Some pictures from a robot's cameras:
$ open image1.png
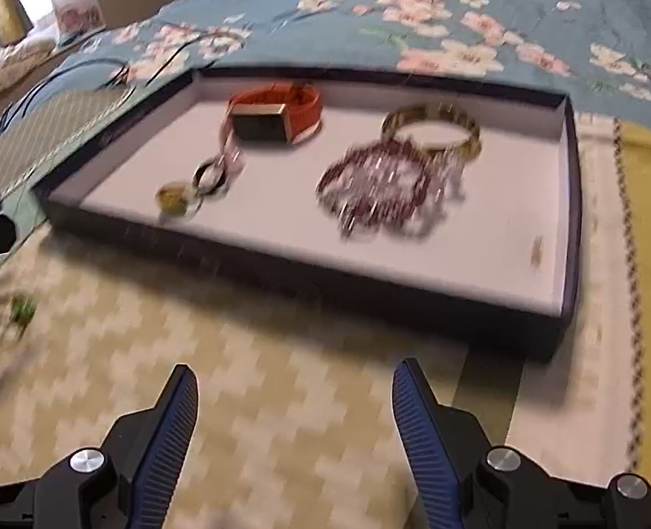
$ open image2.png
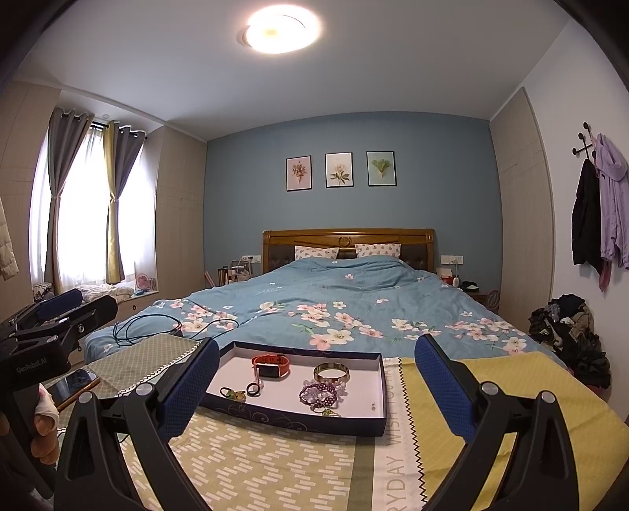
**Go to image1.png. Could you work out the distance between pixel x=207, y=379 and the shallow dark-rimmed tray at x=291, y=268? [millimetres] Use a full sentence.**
The shallow dark-rimmed tray at x=291, y=268 lies at a distance from pixel x=207, y=379 of about 55mm.

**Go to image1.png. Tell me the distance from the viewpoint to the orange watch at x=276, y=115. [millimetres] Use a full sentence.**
The orange watch at x=276, y=115 sits 274mm from the camera.

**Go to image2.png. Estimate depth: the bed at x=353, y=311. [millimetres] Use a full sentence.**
The bed at x=353, y=311 is at a depth of 1029mm.

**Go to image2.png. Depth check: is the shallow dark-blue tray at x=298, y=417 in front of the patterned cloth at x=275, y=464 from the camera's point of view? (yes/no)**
no

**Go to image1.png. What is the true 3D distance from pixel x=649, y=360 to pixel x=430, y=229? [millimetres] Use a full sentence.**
The direct distance between pixel x=649, y=360 and pixel x=430, y=229 works out to 119mm.

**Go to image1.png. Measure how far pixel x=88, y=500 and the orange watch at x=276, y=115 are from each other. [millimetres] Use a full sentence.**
The distance from pixel x=88, y=500 to the orange watch at x=276, y=115 is 250mm.

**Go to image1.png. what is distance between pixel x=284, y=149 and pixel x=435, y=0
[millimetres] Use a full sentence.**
In the real scene, pixel x=284, y=149 and pixel x=435, y=0 are separated by 626mm, point to point.

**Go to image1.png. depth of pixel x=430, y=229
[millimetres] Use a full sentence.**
The estimated depth of pixel x=430, y=229 from the camera is 216mm.

